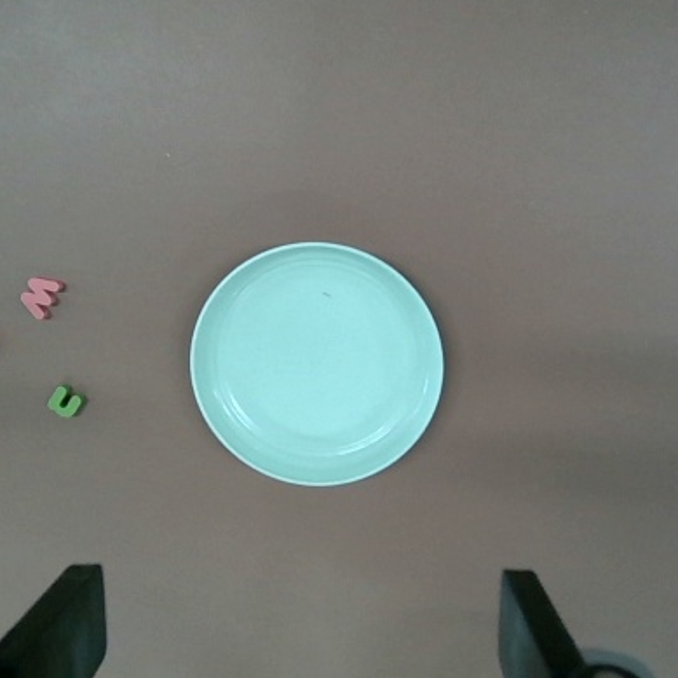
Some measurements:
The green plate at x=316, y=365 is located 389 mm from the end effector's fingertips.
